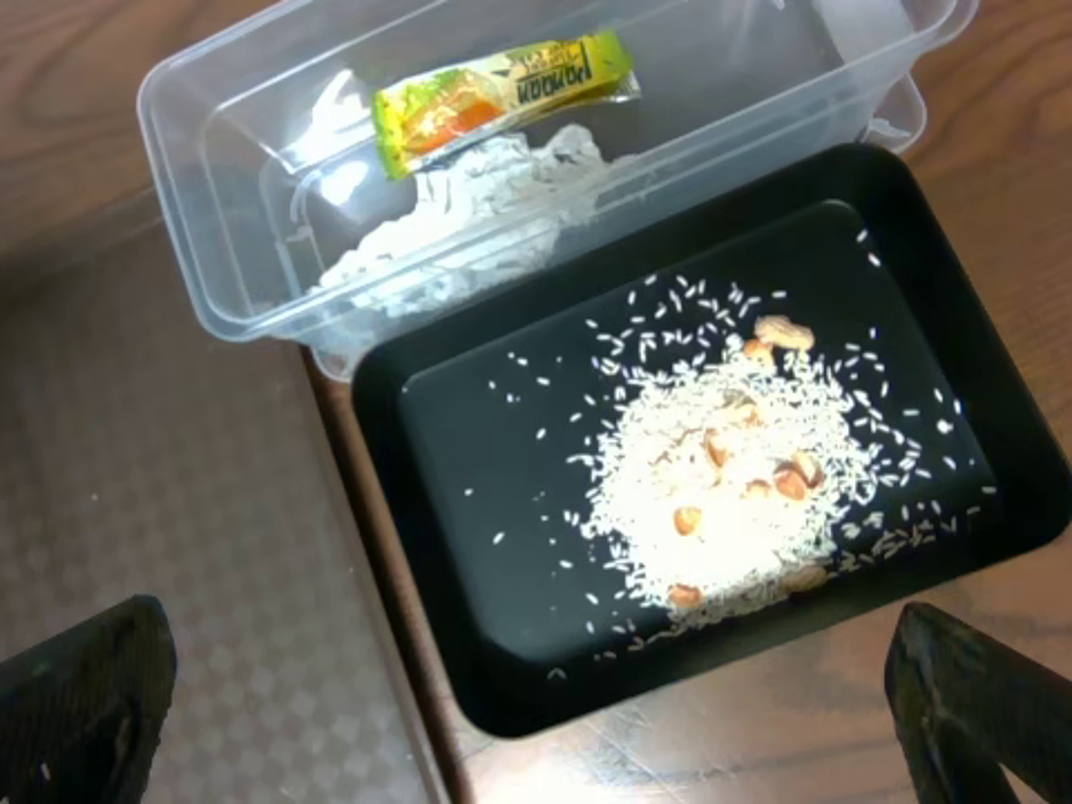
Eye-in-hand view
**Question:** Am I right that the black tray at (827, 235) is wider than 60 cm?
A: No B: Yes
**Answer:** A

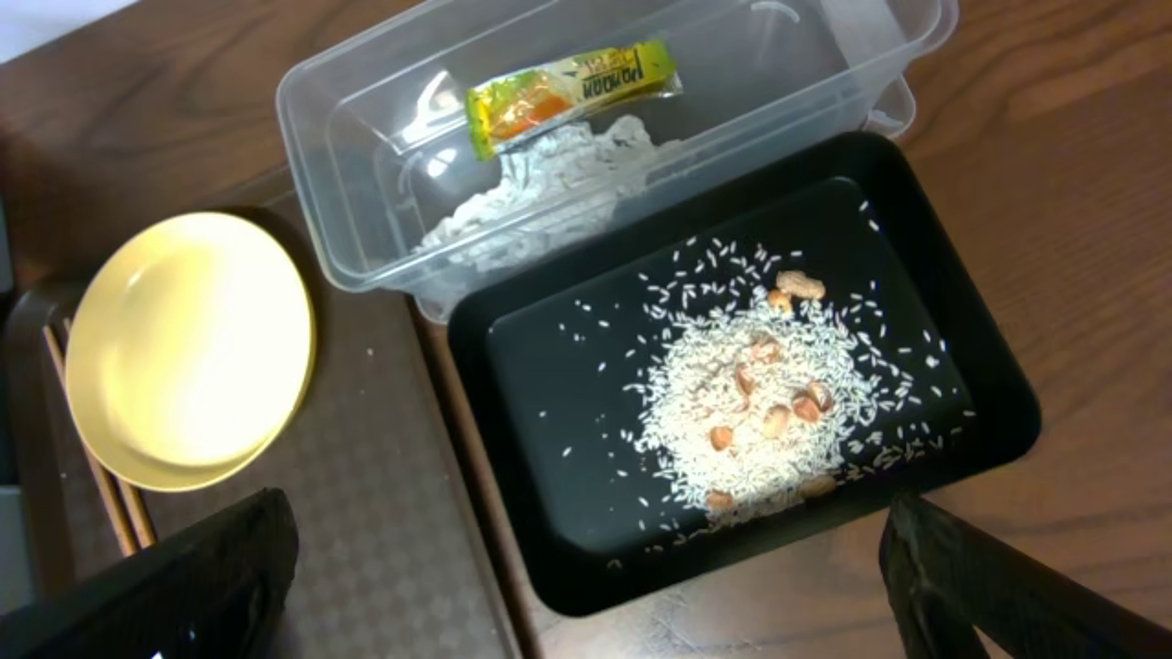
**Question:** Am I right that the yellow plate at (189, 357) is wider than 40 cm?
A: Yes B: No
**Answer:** B

